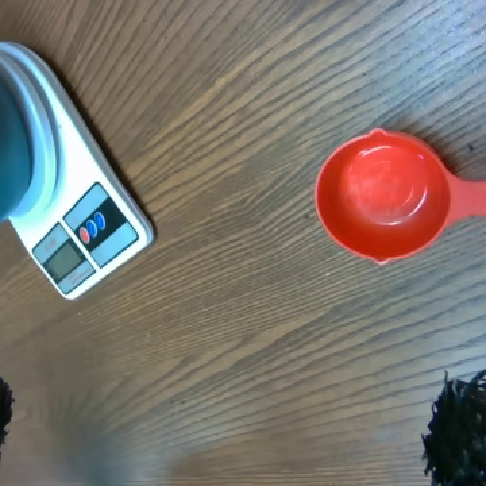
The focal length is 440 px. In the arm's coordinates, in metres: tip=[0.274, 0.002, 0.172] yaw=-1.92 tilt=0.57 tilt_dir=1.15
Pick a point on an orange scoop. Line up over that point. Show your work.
Orange scoop: pixel (393, 196)
Going straight down, the gripper lands at: (403, 202)
Error right in the image: about -0.006 m
Error up in the image: about 0.002 m
Image right, in the arm's axes = (cos(yaw), sin(yaw)) = (cos(-1.92), sin(-1.92)) = (-0.342, -0.940)
Image up, in the arm's axes = (-sin(yaw), cos(yaw)) = (0.940, -0.342)
Move = error right * image right + error up * image up = -0.006 * (-0.342, -0.940) + 0.002 * (0.940, -0.342) = (0.004, 0.005) m
New position = tip + move = (0.274, 0.002) + (0.004, 0.005) = (0.278, 0.007) m
Distance to move = sqrt(0.004^2 + 0.005^2) = 0.006 m
Lined up before moving (within 0.02 m)? 0.006 < 0.02, so yes
